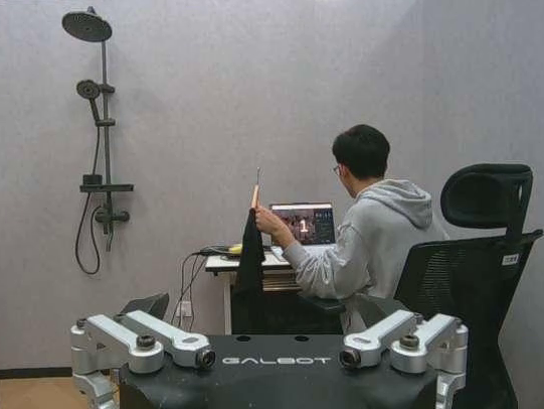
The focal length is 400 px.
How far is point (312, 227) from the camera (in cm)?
210.2
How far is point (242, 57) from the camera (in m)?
2.231
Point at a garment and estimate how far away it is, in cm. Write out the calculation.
Location: (390, 218)
Opposite edges: (318, 296), (417, 186)
Apparent size = sqrt((417 - 318)^2 + (296 - 186)^2) = 148 px
Actual size ≈ 49.2 cm
Depth = focal length * actual size / apparent size = 400 * 49.2 / 148 = 133.0 cm
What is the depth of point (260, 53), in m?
2.232
